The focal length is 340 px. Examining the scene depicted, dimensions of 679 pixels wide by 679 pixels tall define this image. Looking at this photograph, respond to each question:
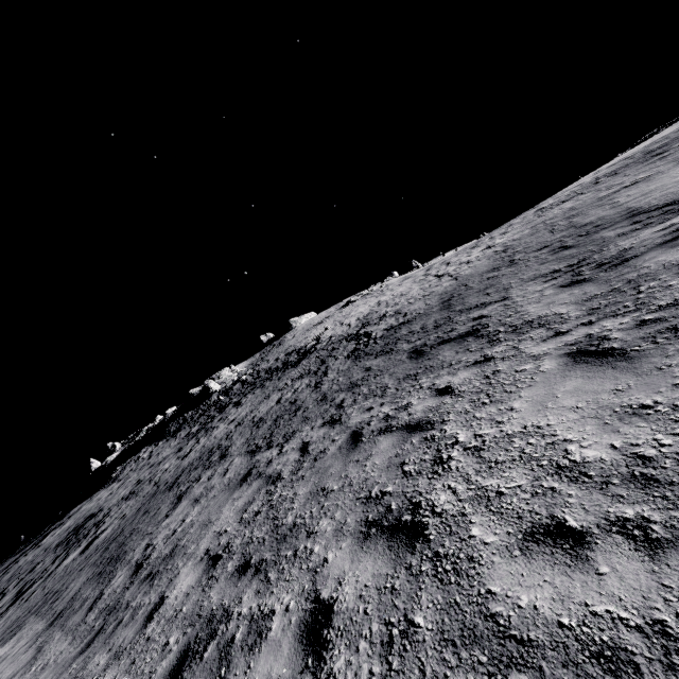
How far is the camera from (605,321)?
4840 millimetres

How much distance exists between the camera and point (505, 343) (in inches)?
261

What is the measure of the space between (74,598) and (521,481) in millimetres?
12011

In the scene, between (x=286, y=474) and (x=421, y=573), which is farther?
(x=286, y=474)

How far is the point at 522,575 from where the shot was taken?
6.74 feet

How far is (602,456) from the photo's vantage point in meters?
2.56

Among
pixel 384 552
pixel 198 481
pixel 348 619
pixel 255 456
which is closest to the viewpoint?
pixel 348 619

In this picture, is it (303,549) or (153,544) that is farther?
(153,544)

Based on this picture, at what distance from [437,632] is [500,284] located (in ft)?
35.7

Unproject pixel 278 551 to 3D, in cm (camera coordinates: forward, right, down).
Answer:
(443, -80, 276)

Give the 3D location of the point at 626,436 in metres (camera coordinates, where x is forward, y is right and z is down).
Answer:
(2.61, 2.21, 0.75)

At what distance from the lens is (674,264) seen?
518cm

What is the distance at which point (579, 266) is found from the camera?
27.4 ft

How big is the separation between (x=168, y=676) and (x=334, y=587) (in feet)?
7.16

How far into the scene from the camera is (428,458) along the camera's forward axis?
161 inches

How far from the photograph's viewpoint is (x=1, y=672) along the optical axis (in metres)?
7.28

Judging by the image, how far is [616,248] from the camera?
25.4 feet

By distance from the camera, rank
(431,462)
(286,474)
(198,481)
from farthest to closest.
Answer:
(198,481) → (286,474) → (431,462)

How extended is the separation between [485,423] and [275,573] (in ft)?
9.98

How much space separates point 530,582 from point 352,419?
6.06 meters

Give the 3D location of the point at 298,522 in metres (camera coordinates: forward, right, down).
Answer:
(4.81, -0.58, 2.59)

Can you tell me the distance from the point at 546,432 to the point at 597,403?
21.1 inches

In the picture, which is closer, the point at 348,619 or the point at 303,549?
the point at 348,619
